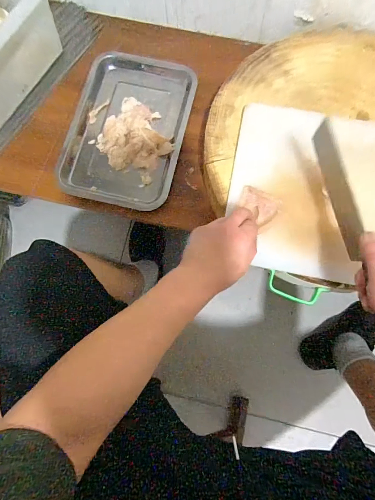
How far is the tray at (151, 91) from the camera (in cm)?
55.6
